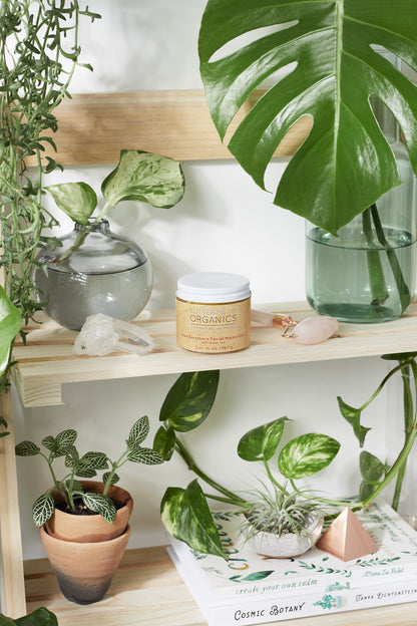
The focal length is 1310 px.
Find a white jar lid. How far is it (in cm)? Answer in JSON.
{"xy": [213, 287], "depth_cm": 108.9}
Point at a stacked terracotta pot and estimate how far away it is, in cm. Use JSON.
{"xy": [87, 547], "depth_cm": 111.4}
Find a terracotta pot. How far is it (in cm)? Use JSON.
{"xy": [84, 565], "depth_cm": 112.3}
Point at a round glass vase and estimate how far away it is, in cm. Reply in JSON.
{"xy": [94, 276], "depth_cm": 111.1}
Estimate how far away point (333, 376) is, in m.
1.296
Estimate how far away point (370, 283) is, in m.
1.164
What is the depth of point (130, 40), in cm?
117.0
